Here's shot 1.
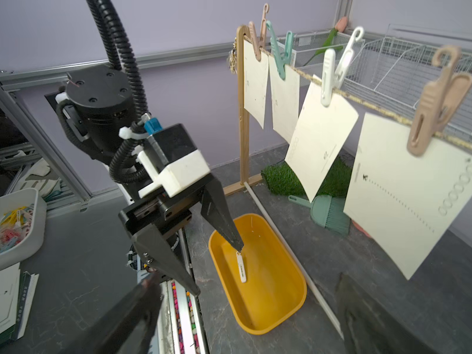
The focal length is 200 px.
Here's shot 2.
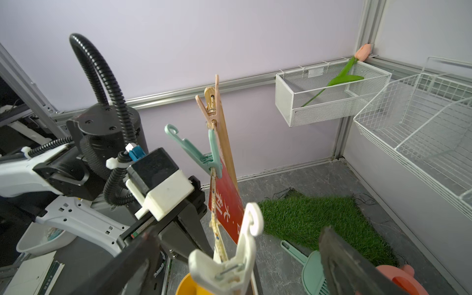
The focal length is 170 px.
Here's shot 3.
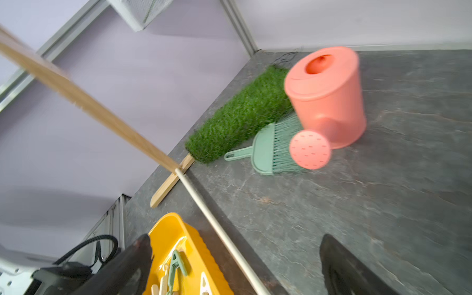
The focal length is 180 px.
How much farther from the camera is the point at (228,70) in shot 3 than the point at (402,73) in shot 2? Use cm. 26.0 cm
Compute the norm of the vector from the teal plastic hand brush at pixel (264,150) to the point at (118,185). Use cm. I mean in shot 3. 55.5 cm
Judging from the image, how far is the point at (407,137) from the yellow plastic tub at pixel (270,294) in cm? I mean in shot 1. 42.6 cm
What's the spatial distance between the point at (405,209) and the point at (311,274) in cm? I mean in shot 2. 33.9 cm
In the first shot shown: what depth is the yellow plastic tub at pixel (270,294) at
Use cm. 47.1 cm
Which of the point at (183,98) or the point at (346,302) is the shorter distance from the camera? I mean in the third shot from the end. the point at (346,302)
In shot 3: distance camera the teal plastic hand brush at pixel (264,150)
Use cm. 37.1 cm
